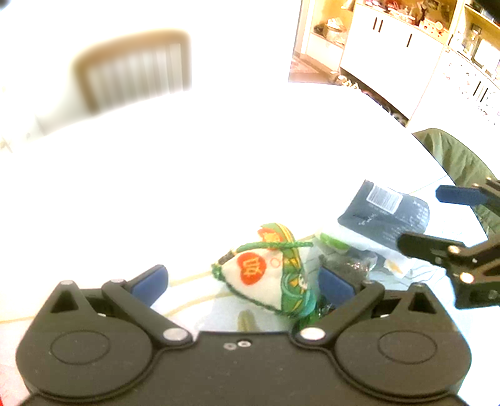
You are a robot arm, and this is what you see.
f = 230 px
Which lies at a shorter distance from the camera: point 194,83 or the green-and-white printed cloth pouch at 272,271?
the green-and-white printed cloth pouch at 272,271
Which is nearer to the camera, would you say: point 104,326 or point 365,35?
point 104,326
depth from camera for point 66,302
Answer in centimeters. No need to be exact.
7 cm
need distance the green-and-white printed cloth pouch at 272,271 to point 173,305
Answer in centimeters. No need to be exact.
8 cm
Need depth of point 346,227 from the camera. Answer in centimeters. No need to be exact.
18 cm
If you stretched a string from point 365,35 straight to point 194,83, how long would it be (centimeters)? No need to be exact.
176 cm
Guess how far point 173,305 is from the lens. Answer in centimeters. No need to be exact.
16 cm
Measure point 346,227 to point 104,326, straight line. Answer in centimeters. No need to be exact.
17 cm
